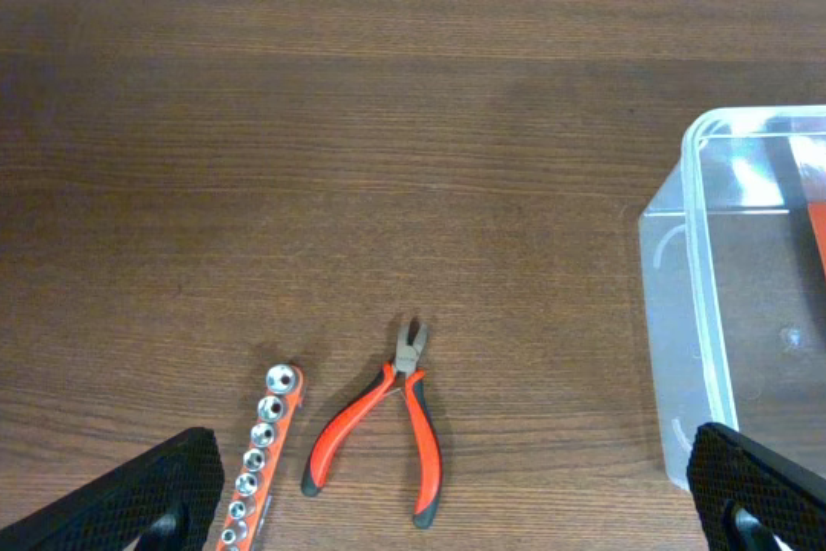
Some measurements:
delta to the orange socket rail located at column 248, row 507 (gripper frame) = 11.0 cm to the left, 15.0 cm down, 10.8 cm forward
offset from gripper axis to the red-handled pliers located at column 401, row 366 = 3.2 cm to the left, 9.8 cm down
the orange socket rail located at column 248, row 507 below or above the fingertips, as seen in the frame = below
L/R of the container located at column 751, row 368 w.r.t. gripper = right
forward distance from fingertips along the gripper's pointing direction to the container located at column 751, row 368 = 16.6 cm
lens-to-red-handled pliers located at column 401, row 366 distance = 28.4 cm
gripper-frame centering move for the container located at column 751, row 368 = 17.2 cm to the right, 10.3 cm down
